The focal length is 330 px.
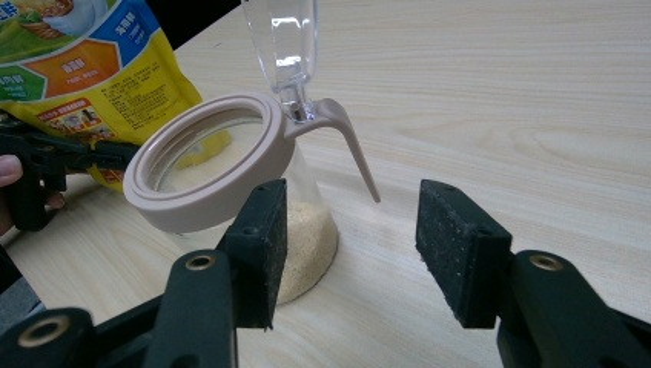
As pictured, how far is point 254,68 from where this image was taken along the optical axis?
17.03 inches

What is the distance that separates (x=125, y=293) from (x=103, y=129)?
0.435 ft

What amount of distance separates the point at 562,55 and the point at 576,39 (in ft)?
0.091

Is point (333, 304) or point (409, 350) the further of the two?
point (333, 304)

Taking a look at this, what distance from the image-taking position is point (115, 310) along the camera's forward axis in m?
0.224

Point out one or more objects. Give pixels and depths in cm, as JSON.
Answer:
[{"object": "bag", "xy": [92, 69], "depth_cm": 24.0}]

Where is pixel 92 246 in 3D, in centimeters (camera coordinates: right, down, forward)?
(-19.6, 5.3, 28.1)

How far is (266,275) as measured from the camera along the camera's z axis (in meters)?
0.072

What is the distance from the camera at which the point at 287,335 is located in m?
0.177

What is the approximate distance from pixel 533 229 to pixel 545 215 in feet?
0.038

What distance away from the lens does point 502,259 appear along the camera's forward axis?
7.2 centimetres

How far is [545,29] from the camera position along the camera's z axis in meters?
0.298

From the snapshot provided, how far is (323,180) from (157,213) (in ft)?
0.447

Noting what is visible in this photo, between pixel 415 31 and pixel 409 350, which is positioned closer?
pixel 409 350

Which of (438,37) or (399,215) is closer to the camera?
(399,215)

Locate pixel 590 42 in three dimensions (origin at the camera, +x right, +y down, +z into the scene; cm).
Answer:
(21.4, -11.4, 26.7)

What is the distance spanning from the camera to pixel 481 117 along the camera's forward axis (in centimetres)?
24.5

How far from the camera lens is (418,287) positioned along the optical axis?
173 mm
